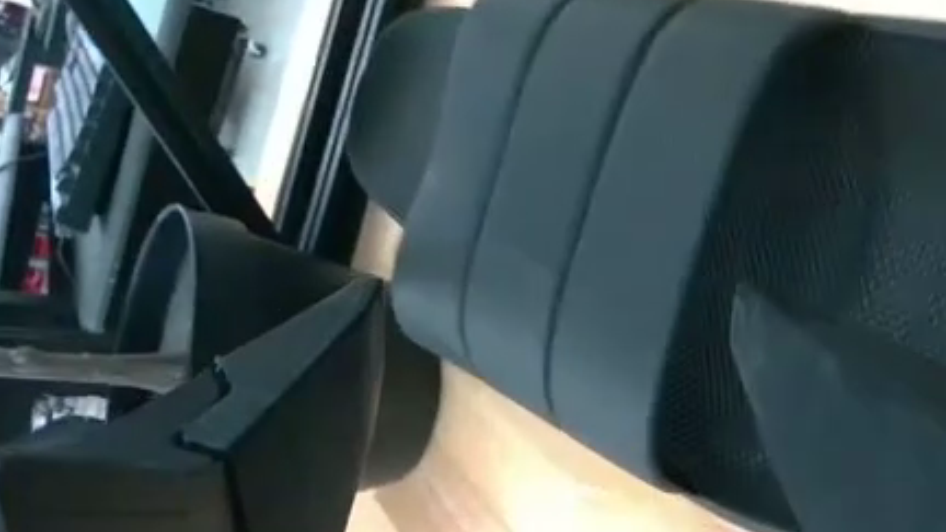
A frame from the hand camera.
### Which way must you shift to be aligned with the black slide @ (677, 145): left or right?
Right

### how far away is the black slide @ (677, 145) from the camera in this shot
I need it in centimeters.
Roughly 12.6 centimeters

